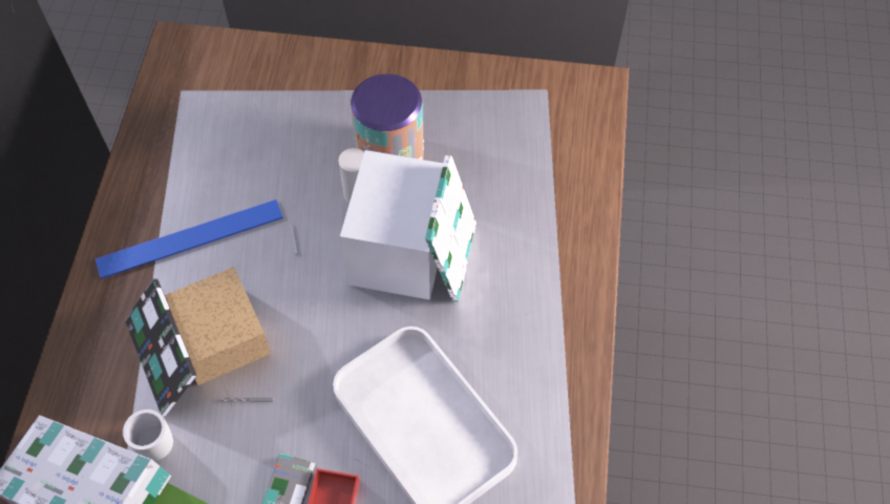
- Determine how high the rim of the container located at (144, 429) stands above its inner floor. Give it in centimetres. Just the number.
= 3.6
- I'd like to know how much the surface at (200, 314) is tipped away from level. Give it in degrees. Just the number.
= 0
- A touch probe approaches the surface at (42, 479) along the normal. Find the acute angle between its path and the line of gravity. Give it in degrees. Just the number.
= 24
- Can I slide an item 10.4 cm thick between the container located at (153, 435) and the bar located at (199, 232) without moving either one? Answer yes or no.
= Yes.
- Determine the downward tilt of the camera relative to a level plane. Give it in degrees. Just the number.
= 61
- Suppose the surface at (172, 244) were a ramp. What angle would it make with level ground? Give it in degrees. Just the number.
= 0
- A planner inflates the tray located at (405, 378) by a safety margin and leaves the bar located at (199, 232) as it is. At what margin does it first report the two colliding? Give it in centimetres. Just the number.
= 19.1
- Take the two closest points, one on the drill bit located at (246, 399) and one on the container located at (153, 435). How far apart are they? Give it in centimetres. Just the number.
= 5.5
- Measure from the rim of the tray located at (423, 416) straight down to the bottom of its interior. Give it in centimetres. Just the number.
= 1.5
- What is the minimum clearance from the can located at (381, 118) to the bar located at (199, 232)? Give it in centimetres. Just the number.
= 9.8
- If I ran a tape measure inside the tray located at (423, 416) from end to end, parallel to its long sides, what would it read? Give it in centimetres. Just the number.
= 17.4
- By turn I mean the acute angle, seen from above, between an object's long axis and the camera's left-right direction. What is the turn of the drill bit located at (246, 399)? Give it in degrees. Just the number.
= 0
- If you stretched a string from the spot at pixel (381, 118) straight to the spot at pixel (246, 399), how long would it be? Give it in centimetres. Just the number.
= 31.3
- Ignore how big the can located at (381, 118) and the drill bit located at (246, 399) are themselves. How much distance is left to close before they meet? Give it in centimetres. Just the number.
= 26.8
